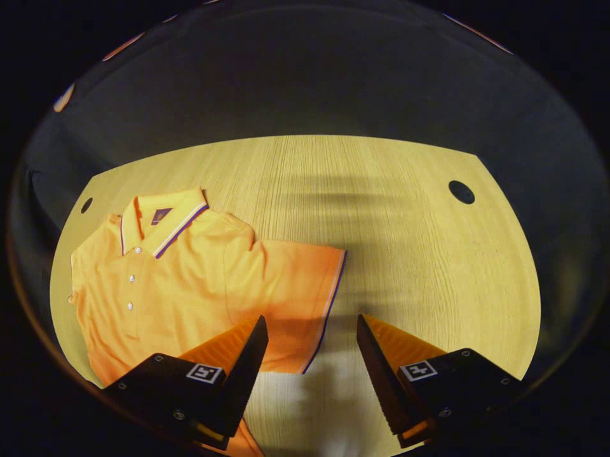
Tell me the distance from the camera to the table at pixel <408, 254>.
20.2 centimeters
What is the Euclidean distance between point <222, 230> and the table at pixel <408, 254>?
21.1 centimeters
When you look at this picture and think about how far things are from the camera, which would you say is nearer, the shirt at pixel <179, 279> or point <464, 155>?
the shirt at pixel <179, 279>
Report the depth value at point <260, 369>.
14.3 centimeters
